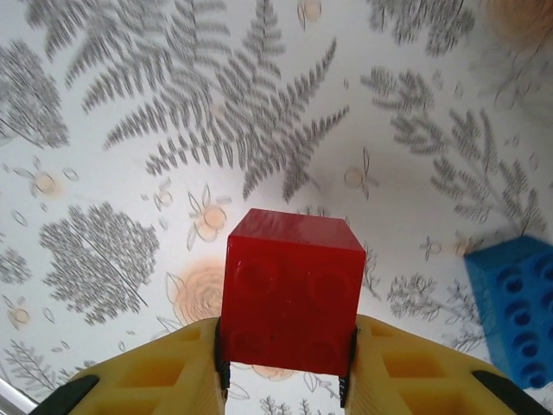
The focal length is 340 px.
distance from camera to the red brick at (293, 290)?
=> Approximately 3.1 inches.
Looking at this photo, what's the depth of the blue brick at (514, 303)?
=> 5.7 inches.
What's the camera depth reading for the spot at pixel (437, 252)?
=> 6.3 inches or so.
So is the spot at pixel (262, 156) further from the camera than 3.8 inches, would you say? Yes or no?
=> yes
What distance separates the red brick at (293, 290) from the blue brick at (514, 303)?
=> Best guess: 4.7 inches.
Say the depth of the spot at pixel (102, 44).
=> Roughly 5.7 inches from the viewpoint.
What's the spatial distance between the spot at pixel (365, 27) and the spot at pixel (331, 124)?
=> ~1.7 inches
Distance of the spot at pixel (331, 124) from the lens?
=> That's 5.9 inches.
